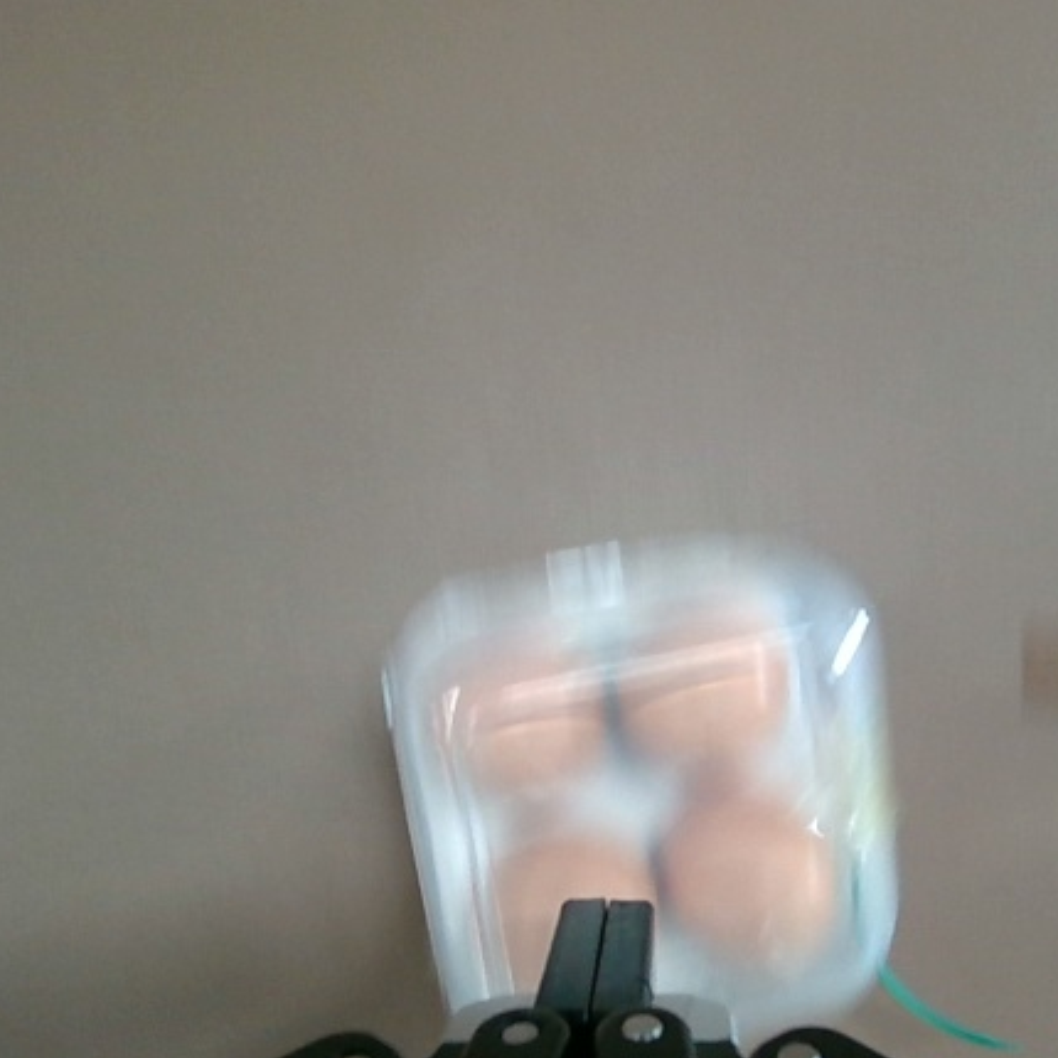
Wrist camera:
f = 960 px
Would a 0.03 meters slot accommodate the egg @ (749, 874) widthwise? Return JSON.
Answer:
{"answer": false}
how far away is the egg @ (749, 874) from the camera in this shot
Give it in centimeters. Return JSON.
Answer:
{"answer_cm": 22.6}
